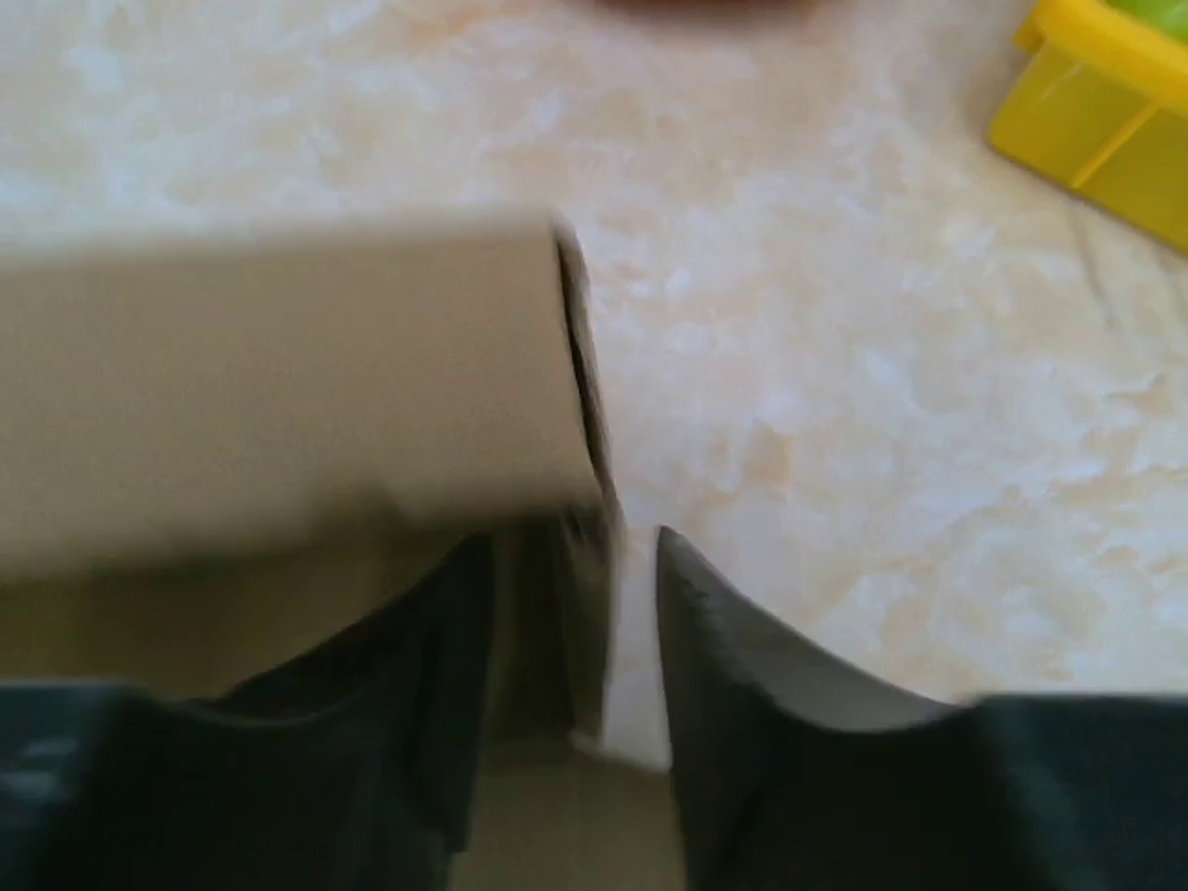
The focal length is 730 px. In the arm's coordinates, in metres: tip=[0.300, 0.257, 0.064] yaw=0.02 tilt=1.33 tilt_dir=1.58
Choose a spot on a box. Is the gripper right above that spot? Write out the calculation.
Box: pixel (257, 427)
Going straight down, the gripper lands at: (575, 550)
Offset right in the picture: about -0.047 m
Offset up in the picture: about -0.001 m
Picture right, in the arm's axes = (cos(yaw), sin(yaw)) = (cos(0.02), sin(0.02)) = (1.000, 0.020)
Picture up, in the arm's axes = (-sin(yaw), cos(yaw)) = (-0.020, 1.000)
Move = offset right * picture right + offset up * picture up = -0.047 * (1.000, 0.020) + (-0.001) * (-0.020, 1.000) = (-0.047, -0.002) m
Goal = tip + move = (0.300, 0.257) + (-0.047, -0.002) = (0.253, 0.255) m
Distance to move = sqrt((-0.047)^2 + (-0.002)^2) = 0.047 m
Lined up (within 0.02 m)? 0.047 >= 0.02, so no
